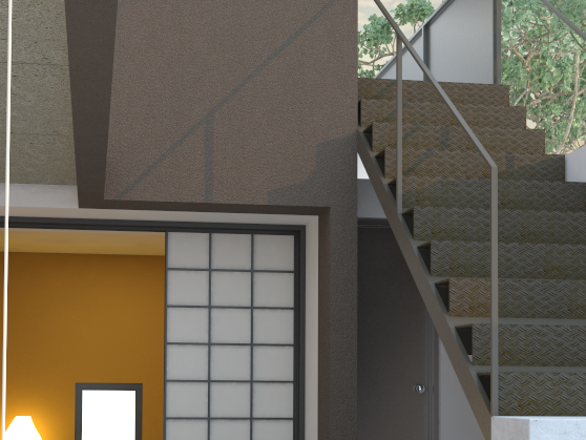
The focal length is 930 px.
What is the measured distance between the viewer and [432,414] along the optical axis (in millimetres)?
6253

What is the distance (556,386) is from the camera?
3.96 meters

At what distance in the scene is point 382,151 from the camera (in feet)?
18.5

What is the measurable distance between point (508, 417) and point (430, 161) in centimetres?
220

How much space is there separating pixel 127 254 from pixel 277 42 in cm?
367

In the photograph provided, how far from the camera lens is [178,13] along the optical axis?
5948mm

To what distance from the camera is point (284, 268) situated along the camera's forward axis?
662cm

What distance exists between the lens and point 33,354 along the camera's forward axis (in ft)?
28.6

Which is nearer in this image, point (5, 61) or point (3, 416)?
point (3, 416)

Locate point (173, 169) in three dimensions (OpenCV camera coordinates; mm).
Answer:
(-736, -309, 5773)

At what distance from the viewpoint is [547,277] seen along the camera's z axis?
15.9ft

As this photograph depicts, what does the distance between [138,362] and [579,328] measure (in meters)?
5.47

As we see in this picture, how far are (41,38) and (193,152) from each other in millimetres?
2372

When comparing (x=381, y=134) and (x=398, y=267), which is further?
(x=398, y=267)

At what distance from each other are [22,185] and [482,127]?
2.90 meters

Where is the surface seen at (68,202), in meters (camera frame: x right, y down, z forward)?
(-1.43, -0.12, 5.91)

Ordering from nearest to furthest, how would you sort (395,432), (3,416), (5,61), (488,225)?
(3,416) < (5,61) < (488,225) < (395,432)

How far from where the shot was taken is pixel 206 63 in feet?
19.5

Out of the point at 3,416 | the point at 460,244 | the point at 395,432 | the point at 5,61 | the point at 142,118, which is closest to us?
the point at 3,416

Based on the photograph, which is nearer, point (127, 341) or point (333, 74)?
point (333, 74)

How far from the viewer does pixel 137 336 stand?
29.4ft

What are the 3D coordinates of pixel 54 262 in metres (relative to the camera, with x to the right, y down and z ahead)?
(-2.32, 0.40, 8.90)

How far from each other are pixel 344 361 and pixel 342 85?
1747 mm
